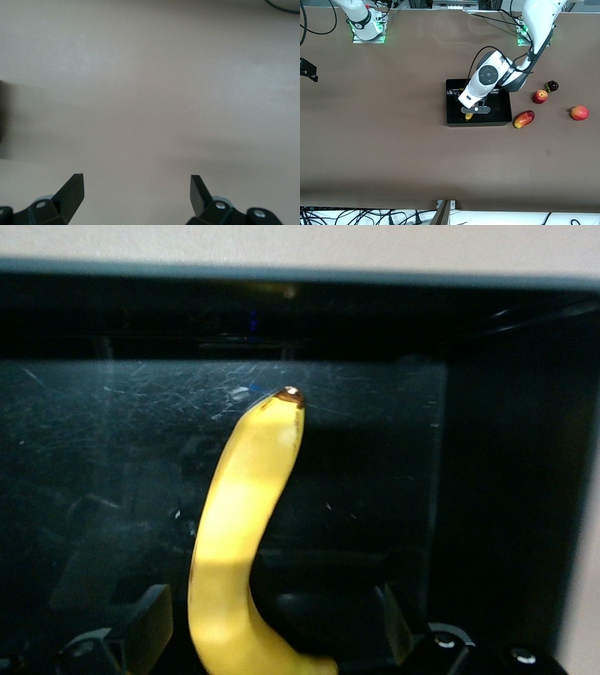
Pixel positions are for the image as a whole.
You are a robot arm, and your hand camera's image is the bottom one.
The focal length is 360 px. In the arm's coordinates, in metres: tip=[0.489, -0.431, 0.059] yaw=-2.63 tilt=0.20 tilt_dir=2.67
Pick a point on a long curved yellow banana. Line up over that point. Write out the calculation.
Long curved yellow banana: pixel (236, 554)
Going straight down, the gripper lands at: (274, 528)
Offset right in the image ≈ -0.021 m
Offset up in the image ≈ 0.004 m
Image right, in the arm's axes = (cos(yaw), sin(yaw)) = (cos(-2.63), sin(-2.63)) = (-0.872, -0.490)
Image up, in the arm's axes = (-sin(yaw), cos(yaw)) = (0.490, -0.872)
Move = offset right * image right + offset up * image up = -0.021 * (-0.872, -0.490) + 0.004 * (0.490, -0.872) = (0.020, 0.007) m
Target = tip + move = (0.489, -0.431) + (0.020, 0.007) = (0.509, -0.424) m
Length of the move = sqrt(0.020^2 + 0.007^2) = 0.021 m
Already lined up (within 0.02 m)? 0.021 >= 0.02, so no
